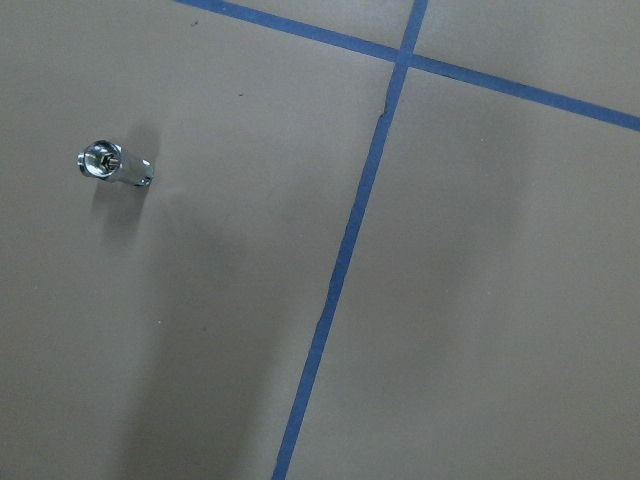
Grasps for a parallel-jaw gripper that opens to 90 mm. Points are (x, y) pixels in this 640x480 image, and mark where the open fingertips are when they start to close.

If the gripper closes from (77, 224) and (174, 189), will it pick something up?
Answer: No

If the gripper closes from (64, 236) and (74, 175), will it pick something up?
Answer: No

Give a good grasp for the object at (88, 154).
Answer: [[107, 198], [122, 133]]

